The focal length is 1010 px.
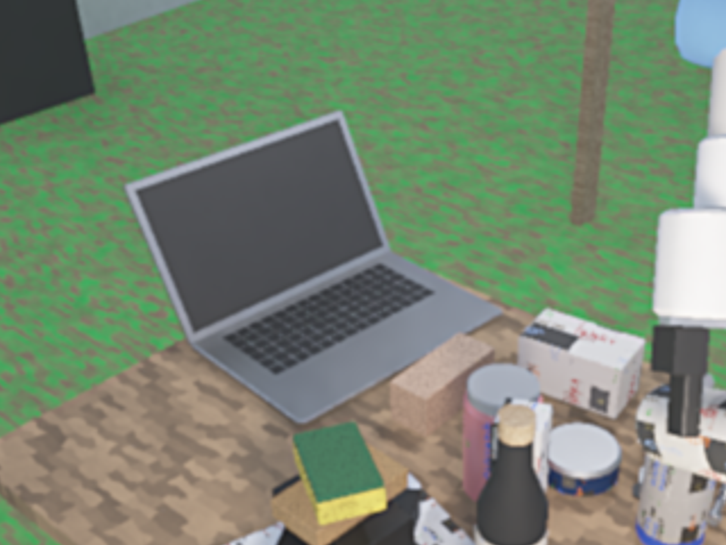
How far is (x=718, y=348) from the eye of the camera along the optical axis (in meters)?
2.340

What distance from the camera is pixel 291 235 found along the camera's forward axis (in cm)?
135.7

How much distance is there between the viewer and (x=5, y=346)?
2491 millimetres

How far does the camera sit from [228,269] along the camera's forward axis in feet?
4.270

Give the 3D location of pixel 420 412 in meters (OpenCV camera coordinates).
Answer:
(0.063, 0.152, 1.092)

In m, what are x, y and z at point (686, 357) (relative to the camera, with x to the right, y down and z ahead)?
(0.184, 0.048, 0.563)

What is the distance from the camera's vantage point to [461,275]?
2.683 meters

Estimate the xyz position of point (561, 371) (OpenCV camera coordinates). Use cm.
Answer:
(22.5, 11.1, 113.0)

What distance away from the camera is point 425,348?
4.041ft

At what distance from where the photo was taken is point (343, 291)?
4.440 feet

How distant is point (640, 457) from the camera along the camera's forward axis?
41.56 inches

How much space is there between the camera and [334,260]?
1392 mm
